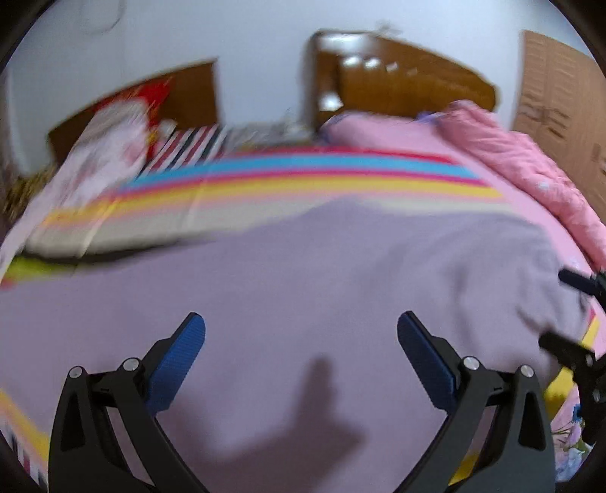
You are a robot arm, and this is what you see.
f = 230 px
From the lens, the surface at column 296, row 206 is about 298 mm away.
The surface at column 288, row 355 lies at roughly 152 mm from the camera.
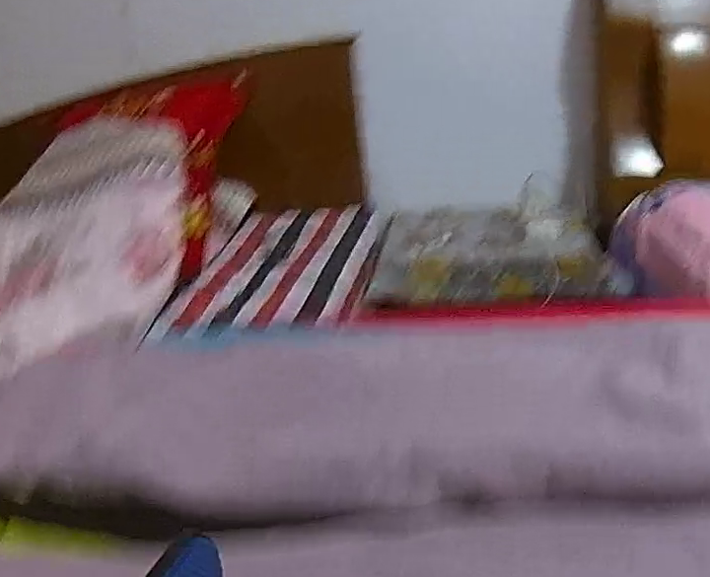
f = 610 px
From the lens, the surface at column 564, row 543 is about 253 mm away.
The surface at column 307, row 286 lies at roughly 1169 mm from the camera.
